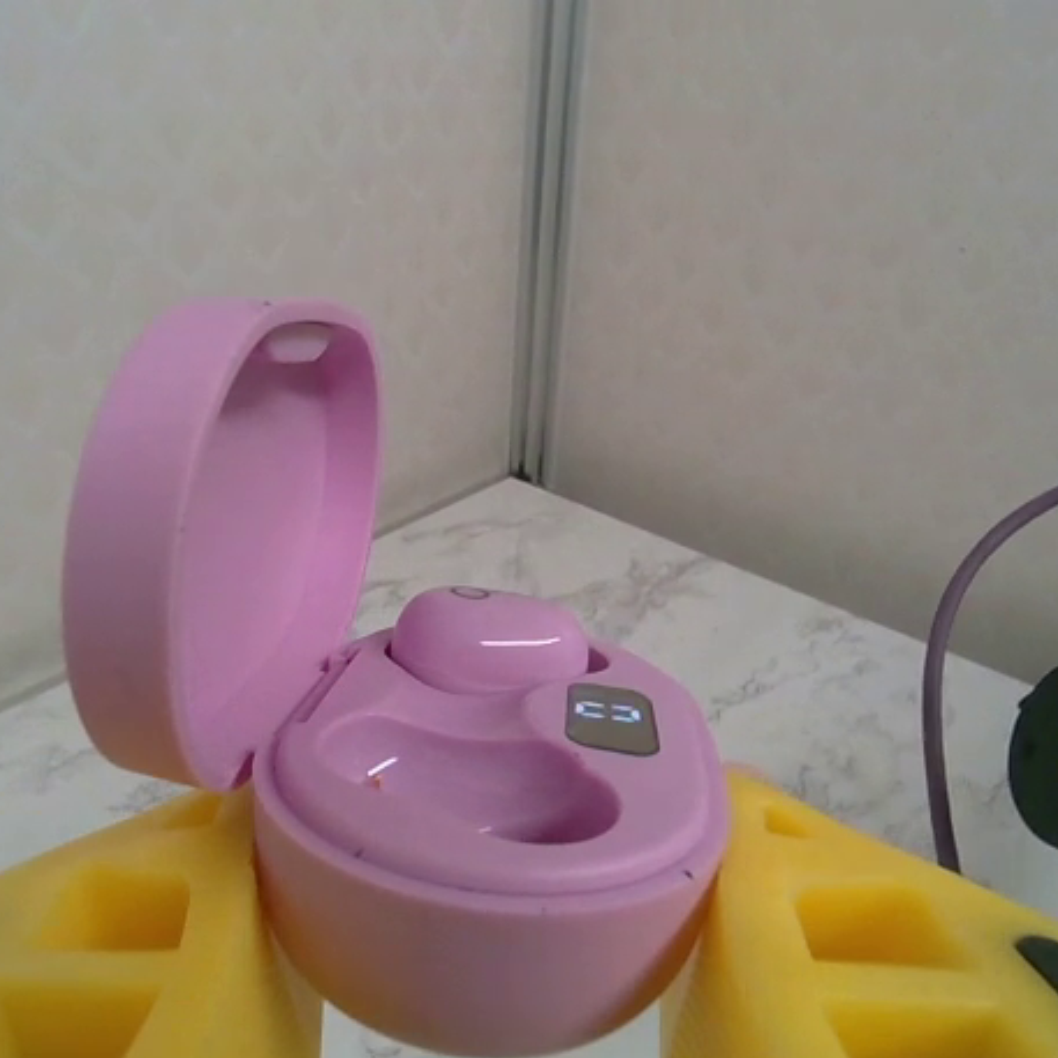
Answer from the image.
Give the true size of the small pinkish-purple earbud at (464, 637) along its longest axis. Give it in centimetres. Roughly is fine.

2 centimeters

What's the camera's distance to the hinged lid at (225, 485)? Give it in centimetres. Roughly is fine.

9 centimeters

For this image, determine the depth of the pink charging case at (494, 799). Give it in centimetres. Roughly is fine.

8 centimeters

